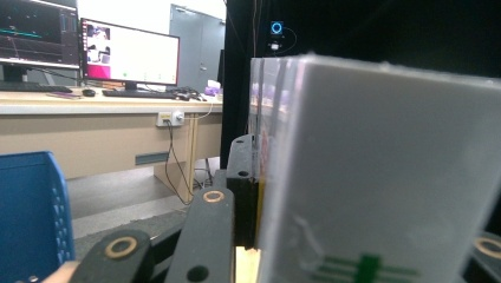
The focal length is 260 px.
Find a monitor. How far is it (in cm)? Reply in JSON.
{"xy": [131, 56], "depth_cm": 171.3}
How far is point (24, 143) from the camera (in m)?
1.171
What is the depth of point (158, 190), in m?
2.017
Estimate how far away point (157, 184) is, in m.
2.099
